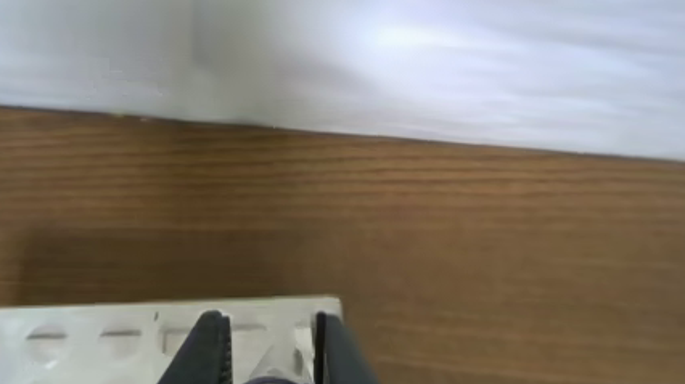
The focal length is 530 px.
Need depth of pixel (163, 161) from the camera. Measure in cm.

34.8 cm.

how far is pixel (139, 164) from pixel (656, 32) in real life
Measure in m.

0.319 m.

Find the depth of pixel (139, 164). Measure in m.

0.343 m.

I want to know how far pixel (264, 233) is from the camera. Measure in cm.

34.8 cm.

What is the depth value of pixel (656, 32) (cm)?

31.4 cm.

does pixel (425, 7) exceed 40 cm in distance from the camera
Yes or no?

No.

